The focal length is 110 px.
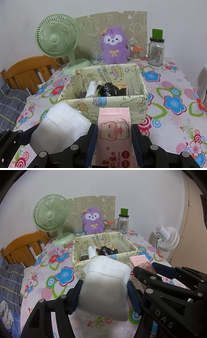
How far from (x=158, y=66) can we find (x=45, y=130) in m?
0.522

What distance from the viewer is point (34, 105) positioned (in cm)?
38.8

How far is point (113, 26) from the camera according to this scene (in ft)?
1.778

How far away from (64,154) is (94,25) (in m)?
0.630

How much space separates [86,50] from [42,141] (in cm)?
61.7

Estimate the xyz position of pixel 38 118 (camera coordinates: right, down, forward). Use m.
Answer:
(-0.239, 0.114, 0.319)

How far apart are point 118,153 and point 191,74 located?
79.7cm

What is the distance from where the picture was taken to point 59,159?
6.2 cm

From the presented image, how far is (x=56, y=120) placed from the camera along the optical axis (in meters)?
0.123

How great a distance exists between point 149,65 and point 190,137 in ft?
1.286

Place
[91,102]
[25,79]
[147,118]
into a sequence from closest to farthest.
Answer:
1. [91,102]
2. [147,118]
3. [25,79]

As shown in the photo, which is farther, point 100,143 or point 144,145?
point 100,143

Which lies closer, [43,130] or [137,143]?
[137,143]

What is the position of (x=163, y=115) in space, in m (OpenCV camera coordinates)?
(0.162, 0.083, 0.249)

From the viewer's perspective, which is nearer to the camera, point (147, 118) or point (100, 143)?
point (100, 143)

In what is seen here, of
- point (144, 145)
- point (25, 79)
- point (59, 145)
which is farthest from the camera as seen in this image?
point (25, 79)

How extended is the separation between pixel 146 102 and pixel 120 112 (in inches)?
3.74

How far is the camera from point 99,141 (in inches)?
4.13

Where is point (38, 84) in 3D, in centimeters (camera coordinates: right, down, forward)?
(-59.6, -1.7, 85.0)

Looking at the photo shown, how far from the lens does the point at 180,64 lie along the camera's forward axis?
22.26 inches

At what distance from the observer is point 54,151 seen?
0.313 feet

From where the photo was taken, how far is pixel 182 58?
54.2 centimetres

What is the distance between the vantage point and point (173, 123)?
221mm
